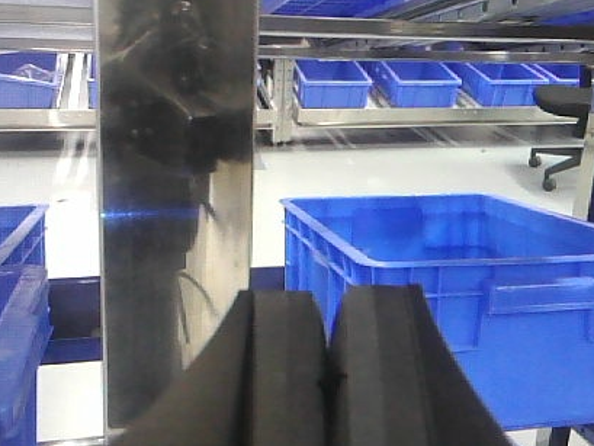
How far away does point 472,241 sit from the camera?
1056 mm

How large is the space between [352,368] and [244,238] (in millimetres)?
107

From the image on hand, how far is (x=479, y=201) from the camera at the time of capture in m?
1.045

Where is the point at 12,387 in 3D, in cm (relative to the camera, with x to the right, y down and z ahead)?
(-13.2, 7.6, 35.3)

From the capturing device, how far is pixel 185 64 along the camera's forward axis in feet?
0.578

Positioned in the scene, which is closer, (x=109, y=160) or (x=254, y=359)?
(x=254, y=359)

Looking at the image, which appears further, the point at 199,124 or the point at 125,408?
the point at 125,408

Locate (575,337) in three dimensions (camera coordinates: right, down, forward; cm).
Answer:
(25.5, 10.4, 66.0)

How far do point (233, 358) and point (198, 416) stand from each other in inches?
0.55

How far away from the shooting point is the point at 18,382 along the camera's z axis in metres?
0.360

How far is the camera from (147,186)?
0.186 m

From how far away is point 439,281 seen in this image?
621 mm

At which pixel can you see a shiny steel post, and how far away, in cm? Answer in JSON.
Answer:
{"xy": [177, 128], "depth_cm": 18.2}

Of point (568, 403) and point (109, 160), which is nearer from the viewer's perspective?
point (109, 160)

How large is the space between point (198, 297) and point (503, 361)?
504mm

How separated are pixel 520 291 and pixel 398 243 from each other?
40.8cm

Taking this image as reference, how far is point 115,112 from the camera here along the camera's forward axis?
177mm

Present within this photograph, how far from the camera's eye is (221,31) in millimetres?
175
